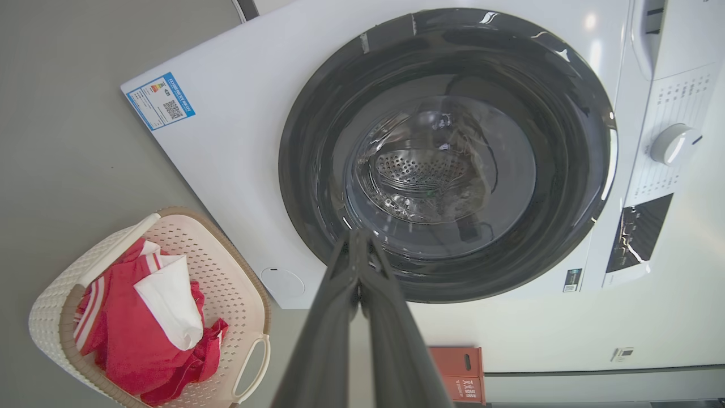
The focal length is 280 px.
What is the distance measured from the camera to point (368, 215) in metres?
0.484

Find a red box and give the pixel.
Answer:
(461, 374)

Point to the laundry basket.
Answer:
[233,288]

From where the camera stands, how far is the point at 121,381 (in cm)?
32.2
